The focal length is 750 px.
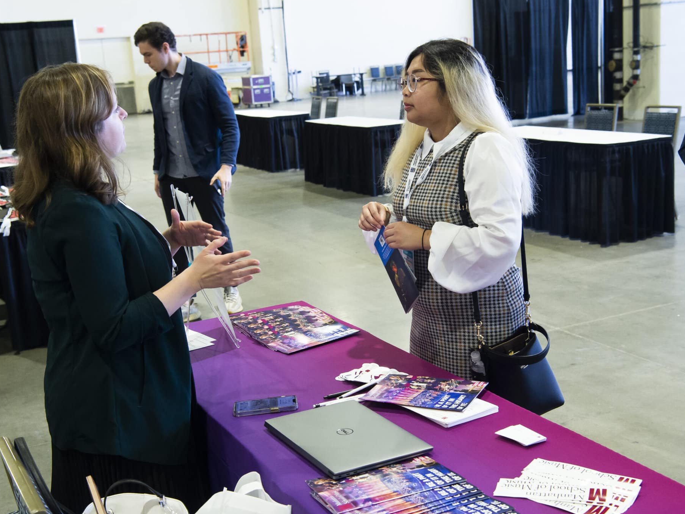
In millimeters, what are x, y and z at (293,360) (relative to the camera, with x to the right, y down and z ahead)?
(-131, 278, 1997)

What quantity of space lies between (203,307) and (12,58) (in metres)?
8.60

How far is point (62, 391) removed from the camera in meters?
1.51

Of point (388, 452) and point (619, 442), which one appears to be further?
point (619, 442)

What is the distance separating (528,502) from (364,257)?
179 inches

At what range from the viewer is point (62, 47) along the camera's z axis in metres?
11.3

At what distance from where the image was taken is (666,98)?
1245cm

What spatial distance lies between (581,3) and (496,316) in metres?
13.4

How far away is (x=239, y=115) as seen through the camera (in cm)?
1106

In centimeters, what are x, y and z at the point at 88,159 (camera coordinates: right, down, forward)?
(-49, -19, 145)

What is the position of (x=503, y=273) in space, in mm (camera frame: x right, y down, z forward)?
(403, 42, 1873)

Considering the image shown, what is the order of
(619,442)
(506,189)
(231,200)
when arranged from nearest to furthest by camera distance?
1. (506,189)
2. (619,442)
3. (231,200)

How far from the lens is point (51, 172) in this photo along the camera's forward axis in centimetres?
147

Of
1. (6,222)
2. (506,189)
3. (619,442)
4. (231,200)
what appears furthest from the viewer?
(231,200)

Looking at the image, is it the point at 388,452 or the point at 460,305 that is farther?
the point at 460,305

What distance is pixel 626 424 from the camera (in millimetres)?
2932

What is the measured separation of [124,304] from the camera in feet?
4.77

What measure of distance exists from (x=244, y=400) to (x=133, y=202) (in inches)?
282

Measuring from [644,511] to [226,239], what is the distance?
1152 millimetres

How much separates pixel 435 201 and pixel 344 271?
11.6ft

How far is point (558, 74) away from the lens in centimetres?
1405

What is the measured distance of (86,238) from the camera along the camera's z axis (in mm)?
1403

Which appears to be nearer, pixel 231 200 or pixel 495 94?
pixel 495 94
